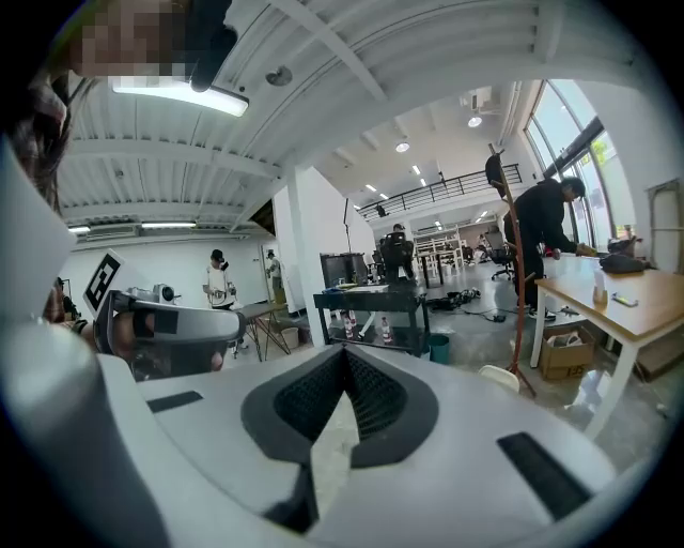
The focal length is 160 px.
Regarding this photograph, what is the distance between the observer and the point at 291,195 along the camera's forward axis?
2214 mm

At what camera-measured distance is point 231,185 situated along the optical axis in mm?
2452

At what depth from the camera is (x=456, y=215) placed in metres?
5.59

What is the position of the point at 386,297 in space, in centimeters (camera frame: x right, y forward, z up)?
(31.0, 116.3, -21.9)

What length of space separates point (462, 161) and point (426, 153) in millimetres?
1414

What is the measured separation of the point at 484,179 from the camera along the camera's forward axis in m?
4.50

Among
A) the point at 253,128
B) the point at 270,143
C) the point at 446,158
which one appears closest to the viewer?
the point at 253,128

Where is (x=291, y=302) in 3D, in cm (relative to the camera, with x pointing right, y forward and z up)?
(-98.8, 286.5, -64.5)

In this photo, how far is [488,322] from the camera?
126.1 cm

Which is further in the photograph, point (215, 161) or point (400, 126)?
point (400, 126)

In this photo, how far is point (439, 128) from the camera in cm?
438.6

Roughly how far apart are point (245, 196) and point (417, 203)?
253.47 inches

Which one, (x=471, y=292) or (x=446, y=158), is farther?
(x=446, y=158)

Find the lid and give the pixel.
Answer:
(500, 377)

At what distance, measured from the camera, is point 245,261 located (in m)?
4.67

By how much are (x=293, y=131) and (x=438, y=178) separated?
20.961ft

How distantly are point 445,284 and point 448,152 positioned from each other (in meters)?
5.27

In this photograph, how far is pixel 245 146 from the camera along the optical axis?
66.24 inches
